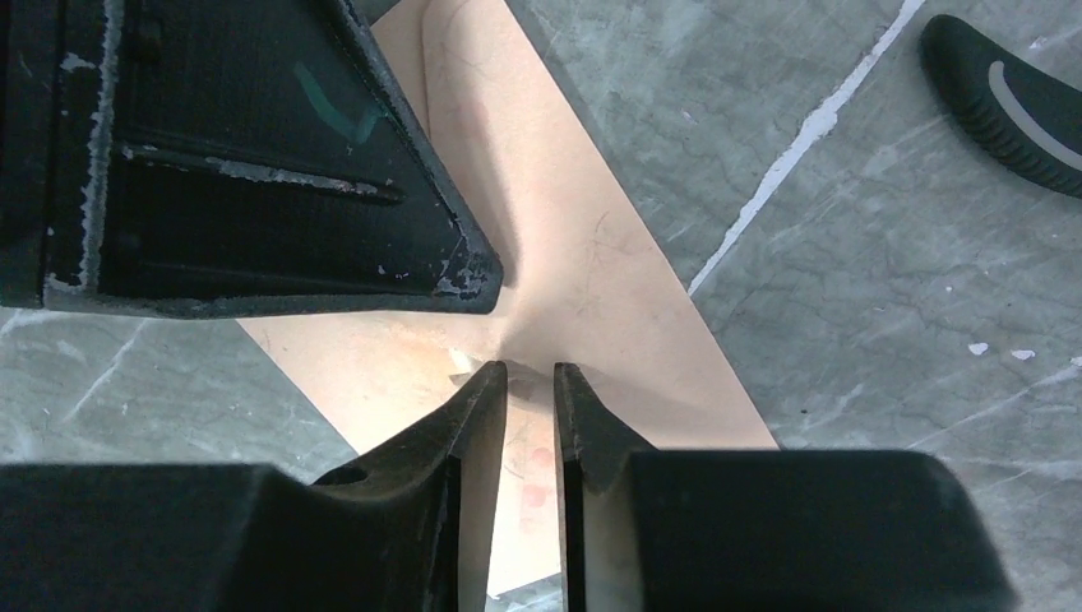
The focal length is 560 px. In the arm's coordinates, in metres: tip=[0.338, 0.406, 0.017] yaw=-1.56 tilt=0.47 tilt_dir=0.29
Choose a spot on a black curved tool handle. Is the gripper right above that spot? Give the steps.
Black curved tool handle: at (1016, 107)
Spot straight below the gripper: (531, 367)
Error right in the picture ≈ 0.098 m
Error up in the picture ≈ 0.069 m
Picture right, in the arm's axes = (cos(yaw), sin(yaw)) = (cos(-1.56), sin(-1.56)) = (0.011, -1.000)
Picture up, in the arm's axes = (-sin(yaw), cos(yaw)) = (1.000, 0.011)
Move = error right × picture right + error up × picture up = 0.098 × (0.011, -1.000) + 0.069 × (1.000, 0.011) = (0.070, -0.097) m
Target = tip + move = (0.338, 0.406) + (0.070, -0.097) = (0.408, 0.309) m
Distance to move = √(0.070² + (-0.097)²) = 0.120 m
Lined up (within 0.02 m)? 0.120 ≥ 0.02, so no
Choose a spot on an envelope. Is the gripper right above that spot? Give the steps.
Envelope: at (595, 309)
Spot straight below the gripper: (531, 367)
Error right in the picture ≈ 0.017 m
Error up in the picture ≈ 0.019 m
Picture right, in the arm's axes = (cos(yaw), sin(yaw)) = (cos(-1.56), sin(-1.56)) = (0.011, -1.000)
Picture up, in the arm's axes = (-sin(yaw), cos(yaw)) = (1.000, 0.011)
Move = error right × picture right + error up × picture up = 0.017 × (0.011, -1.000) + 0.019 × (1.000, 0.011) = (0.019, -0.017) m
Target = tip + move = (0.338, 0.406) + (0.019, -0.017) = (0.357, 0.389) m
Distance to move = √(0.019² + (-0.017)²) = 0.025 m
Lined up (within 0.02 m)? 0.025 ≥ 0.02, so no
